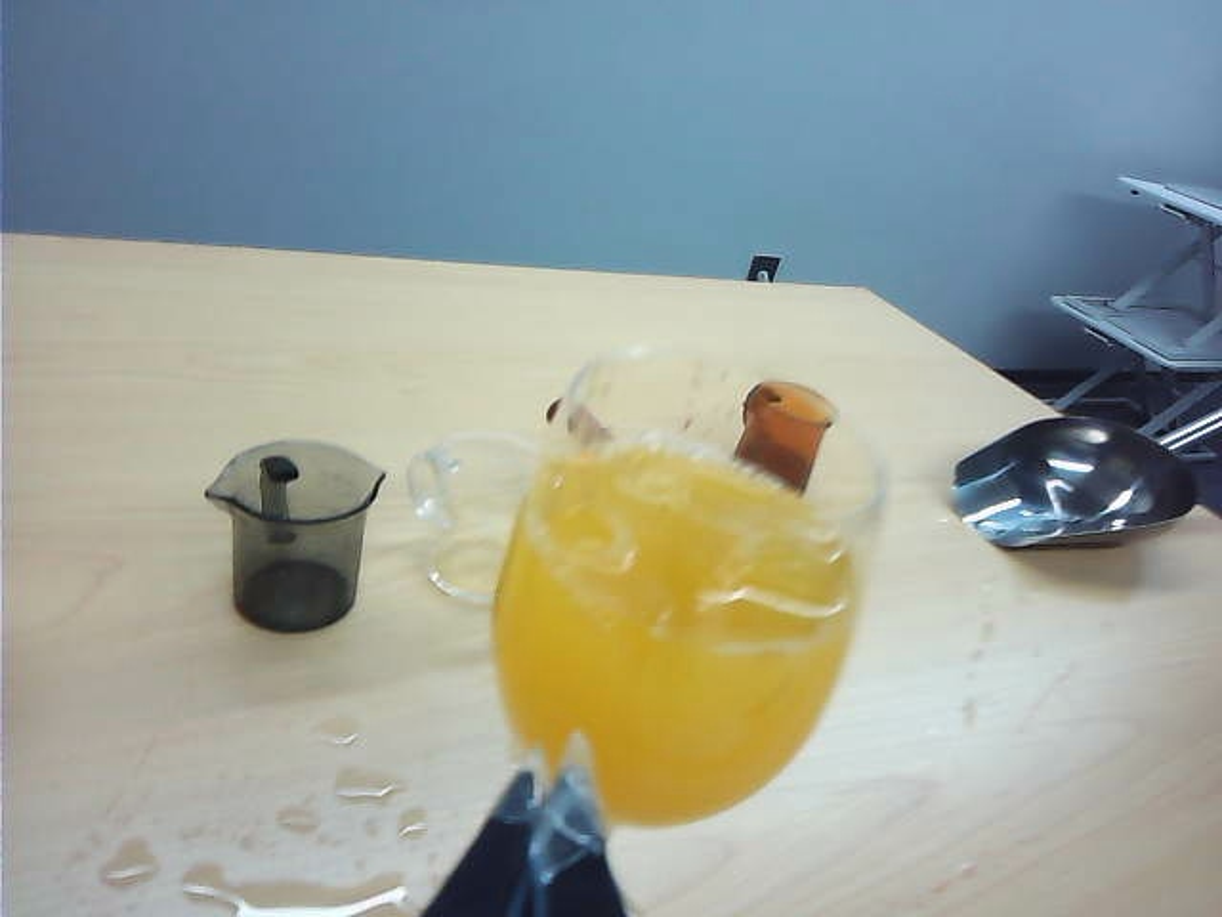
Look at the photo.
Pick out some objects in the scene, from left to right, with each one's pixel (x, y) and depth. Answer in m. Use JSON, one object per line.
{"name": "gray transparent measuring cup", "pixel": [296, 511], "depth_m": 0.380}
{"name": "gray transparent measuring cup", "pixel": [468, 488], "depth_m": 0.481}
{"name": "metal scoop", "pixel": [1062, 480], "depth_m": 0.634}

